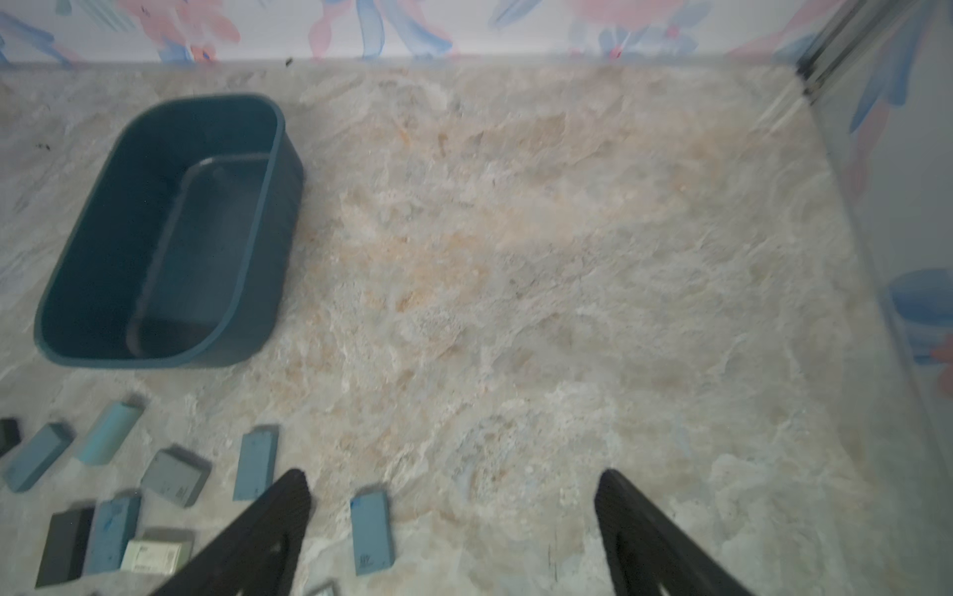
Is the gripper more to the left than the dark teal-blue plastic storage box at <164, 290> is? True or false?
=> False.
Need to know: does aligning with the pale blue eraser at <117, 418> require a leftward move of the jaws? True or false?
=> True.
How far must the end effector move forward until its tips are level with the dark teal-blue plastic storage box?
=> About 22.7 centimetres.
In the direction the gripper is pointing, how far off is the pale blue eraser at <117, 418>?
=> About 13.8 centimetres.
